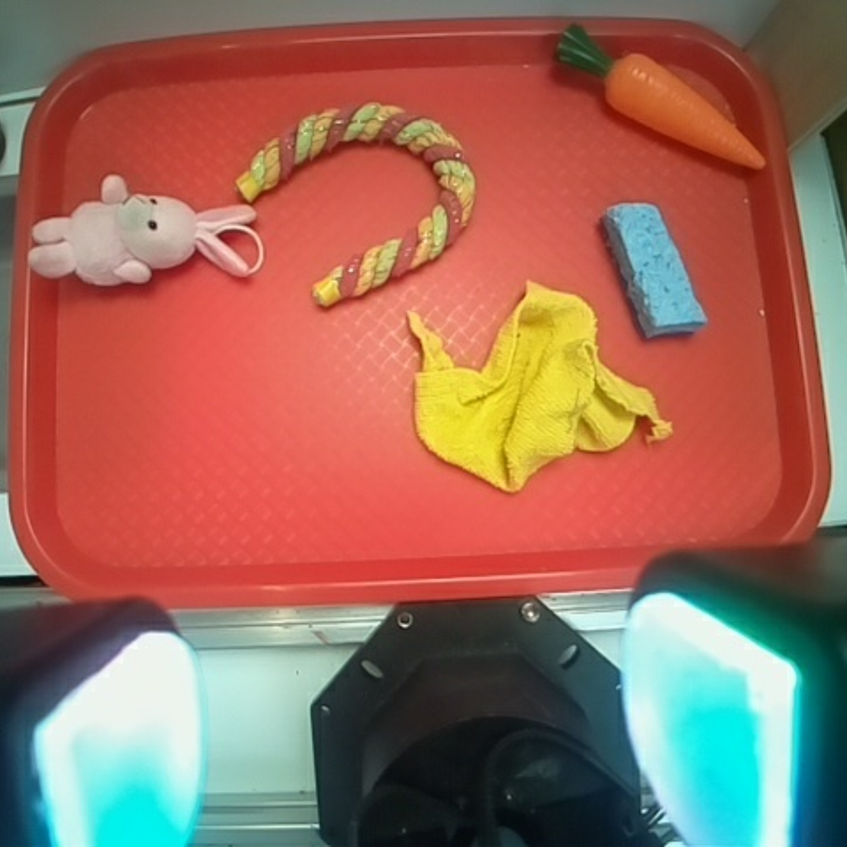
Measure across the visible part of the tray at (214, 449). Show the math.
Real size: about 40.1 cm
Opposite edges: (12, 329), (807, 294)
Size in pixels = sqrt((807 - 12)^2 + (329 - 294)^2) = 796 px
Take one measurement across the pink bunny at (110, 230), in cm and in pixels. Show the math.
Real size: about 10.6 cm
Opposite edges: (32, 230), (251, 230)
Size in pixels = 251 - 32 = 219 px
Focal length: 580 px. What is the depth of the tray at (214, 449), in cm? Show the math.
Depth = focal length * real size / size in pixels = 580 * 40.1 / 796 = 29.2 cm
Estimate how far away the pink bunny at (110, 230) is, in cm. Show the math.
Depth = focal length * real size / size in pixels = 580 * 10.6 / 219 = 28.1 cm
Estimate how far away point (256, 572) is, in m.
0.276
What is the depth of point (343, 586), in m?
0.268
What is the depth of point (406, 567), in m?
0.278
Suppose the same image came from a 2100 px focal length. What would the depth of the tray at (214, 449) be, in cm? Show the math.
Depth = focal length * real size / size in pixels = 2100 * 40.1 / 796 = 105.8 cm
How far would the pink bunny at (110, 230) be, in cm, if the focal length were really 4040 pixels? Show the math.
Depth = focal length * real size / size in pixels = 4040 * 10.6 / 219 = 195.5 cm
